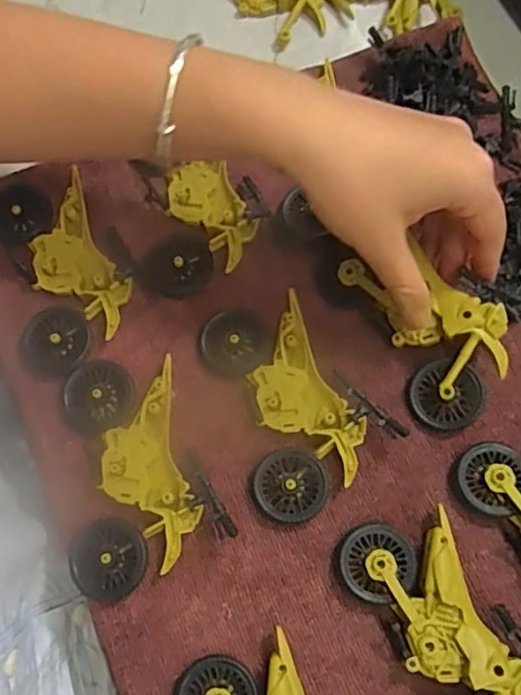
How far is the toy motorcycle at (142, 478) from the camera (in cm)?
30.4
